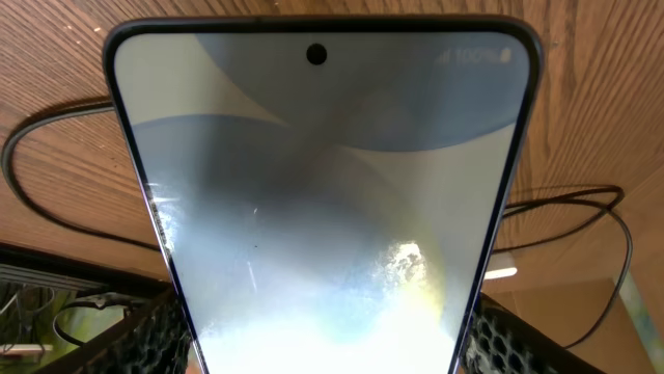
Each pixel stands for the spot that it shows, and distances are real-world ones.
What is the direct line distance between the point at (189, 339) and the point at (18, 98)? 6.5 inches
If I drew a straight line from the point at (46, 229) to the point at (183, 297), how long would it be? 12.3 inches
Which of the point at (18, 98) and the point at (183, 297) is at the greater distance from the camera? the point at (18, 98)
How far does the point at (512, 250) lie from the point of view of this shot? 19.3 inches
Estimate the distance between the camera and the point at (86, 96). 6.6 inches
